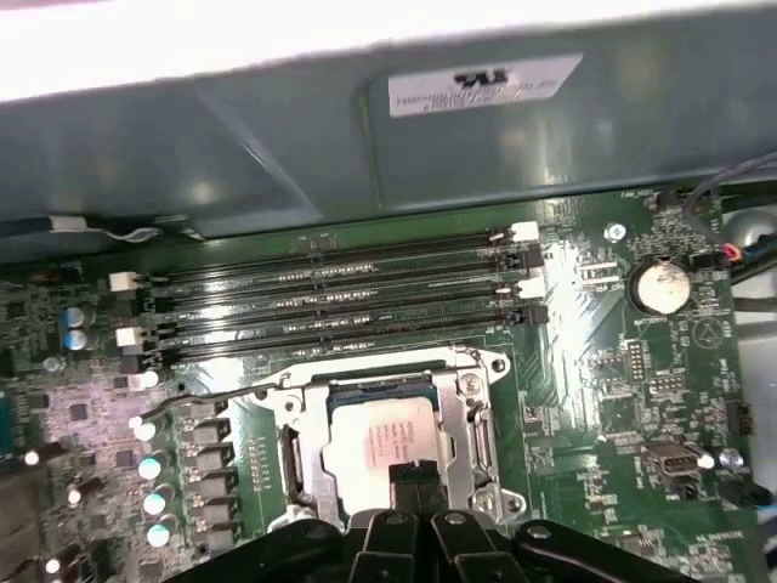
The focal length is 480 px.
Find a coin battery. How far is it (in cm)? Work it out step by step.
Position in the image: (661, 286)
Edge pixels: (625, 286), (691, 286)
Span in the image = 691 - 625 = 66 px
True span ≈ 2.4 cm
Depth = focal length × true span / span in the image = 480 × 2.4 / 66 = 17.5 cm
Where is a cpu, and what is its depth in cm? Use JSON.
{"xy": [379, 440], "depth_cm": 18.3}
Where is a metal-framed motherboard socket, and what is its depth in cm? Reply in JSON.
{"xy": [476, 419], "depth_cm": 18.4}
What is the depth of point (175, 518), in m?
0.19
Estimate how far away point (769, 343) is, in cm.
20.4
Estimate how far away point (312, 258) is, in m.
0.19
